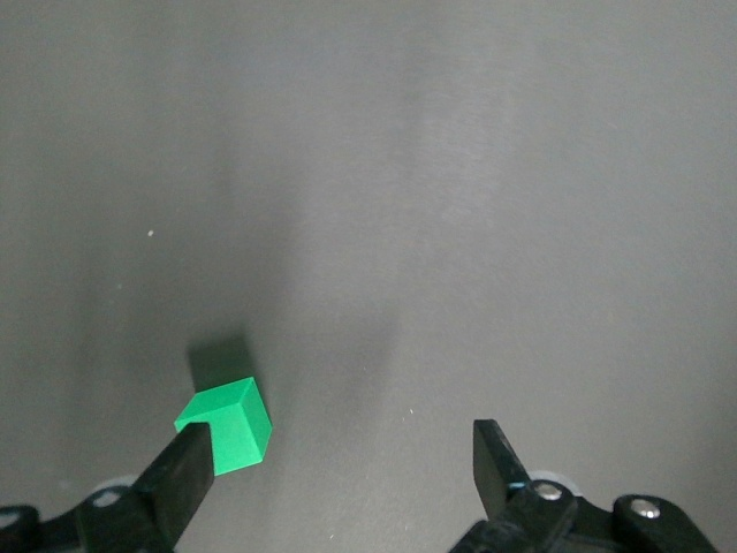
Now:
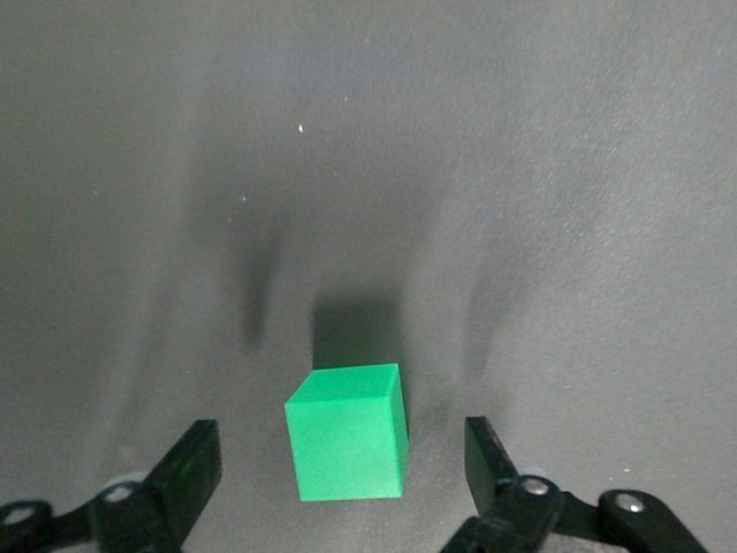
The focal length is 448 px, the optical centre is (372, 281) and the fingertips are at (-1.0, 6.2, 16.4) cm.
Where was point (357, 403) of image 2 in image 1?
[228, 408]
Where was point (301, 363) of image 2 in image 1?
[186, 390]
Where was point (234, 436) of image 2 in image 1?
[148, 451]
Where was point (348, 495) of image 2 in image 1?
[228, 470]
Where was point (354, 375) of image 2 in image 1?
[224, 390]
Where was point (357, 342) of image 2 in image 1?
[223, 368]
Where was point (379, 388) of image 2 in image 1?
[240, 395]
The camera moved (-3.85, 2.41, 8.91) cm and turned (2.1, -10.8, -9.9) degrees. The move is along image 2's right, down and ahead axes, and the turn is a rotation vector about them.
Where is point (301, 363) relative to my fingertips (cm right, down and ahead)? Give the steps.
Same point in image 1: (186, 390)
Lens distortion: small
With the camera's turn undone = (186, 390) rotated by (-2.1, 10.8, 9.9) degrees = (261, 375)
Parallax in x = 261 - 301 = -40 px
Pixels from centre = 261 - 372 = -111 px
Depth = (focal length * move right - pixels from centre * move ahead) / parallax = (448 * (-3.85) - (-111) * 8.91) / (-40) = (-1724.8 - (-989.01)) / (-40) = -735.79 / (-40) = 18.4 cm
Right of the camera = (x - centre x) * depth / focal length = (301 - 372) * 18.4 / 448 = -2.9 cm
Down from the camera = (y - centre y) * depth / focal length = (363 - 281) * 18.4 / 448 = 3.4 cm
From the fingertips = (right, down, depth) - fingertips = (-2.9, 3.4, 18.4) - (-1.0, 6.2, 16.4) = (-1.9, -2.8, 2.0) cm
Between the fingers? no
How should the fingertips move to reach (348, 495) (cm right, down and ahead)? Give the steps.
Same point in image 1: (228, 470)
Lens distortion: small
With the camera's turn undone = (228, 470) rotated by (-2.1, 10.8, 9.9) degrees = (285, 460)
Parallax in x = 285 - 348 = -63 px
Pixels from centre = 285 - 372 = -87 px
Depth = (focal length * move right - pixels from centre * move ahead) / parallax = (448 * (-3.85) - (-87) * 8.91) / (-63) = (-1724.8 - (-775.17)) / (-63) = -949.63 / (-63) = 15.1 cm
Right of the camera = (x - centre x) * depth / focal length = (348 - 372) * 15.1 / 448 = -0.8 cm
Down from the camera = (y - centre y) * depth / focal length = (495 - 281) * 15.1 / 448 = 7.2 cm
From the fingertips = (right, down, depth) - fingertips = (-0.8, 7.2, 15.1) - (-1.0, 6.2, 16.4) = (0.2, 1.0, -1.3) cm
Between the fingers? yes
